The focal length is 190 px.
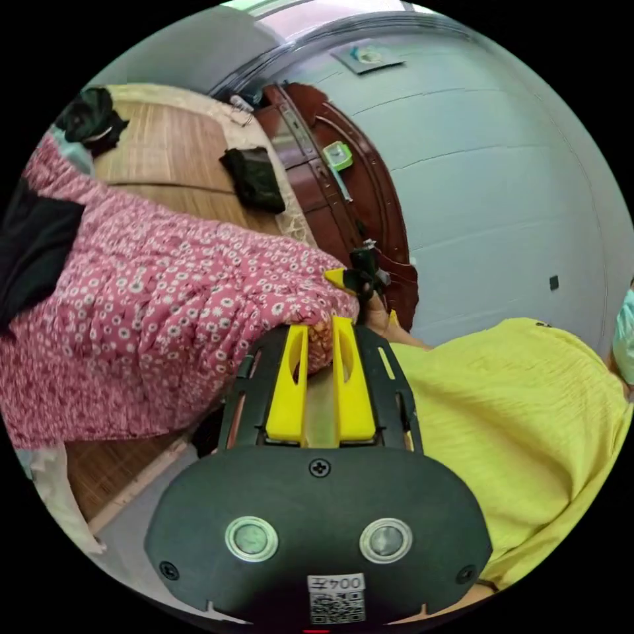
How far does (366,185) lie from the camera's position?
1.066 m

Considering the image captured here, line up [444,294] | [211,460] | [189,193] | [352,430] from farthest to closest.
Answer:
[444,294] > [189,193] > [352,430] > [211,460]

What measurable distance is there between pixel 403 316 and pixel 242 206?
4.383ft

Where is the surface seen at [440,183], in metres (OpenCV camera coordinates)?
(0.846, -0.974, 0.923)

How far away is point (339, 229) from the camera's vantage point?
111.0cm

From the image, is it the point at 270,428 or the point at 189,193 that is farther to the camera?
the point at 189,193

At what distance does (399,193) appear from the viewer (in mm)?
1071

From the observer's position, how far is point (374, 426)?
0.065 metres

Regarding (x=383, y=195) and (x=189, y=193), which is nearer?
(x=189, y=193)

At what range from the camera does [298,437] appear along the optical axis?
6.2 centimetres

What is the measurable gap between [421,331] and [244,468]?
67.77 inches

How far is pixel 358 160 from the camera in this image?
992mm

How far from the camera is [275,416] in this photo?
68 mm

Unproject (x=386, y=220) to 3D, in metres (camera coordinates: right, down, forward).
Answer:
(0.462, -0.702, 1.128)

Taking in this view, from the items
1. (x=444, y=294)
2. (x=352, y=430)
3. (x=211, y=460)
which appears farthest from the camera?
(x=444, y=294)

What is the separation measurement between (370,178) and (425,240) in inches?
23.24

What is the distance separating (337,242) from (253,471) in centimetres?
123.3

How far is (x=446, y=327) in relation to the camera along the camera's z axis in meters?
1.391

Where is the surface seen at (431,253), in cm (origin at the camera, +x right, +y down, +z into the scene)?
(83.1, -51.2, 118.6)

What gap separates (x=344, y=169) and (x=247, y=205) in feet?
2.621

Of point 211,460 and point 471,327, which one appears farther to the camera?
point 471,327

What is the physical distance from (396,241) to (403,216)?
205mm

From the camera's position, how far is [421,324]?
1.471 metres
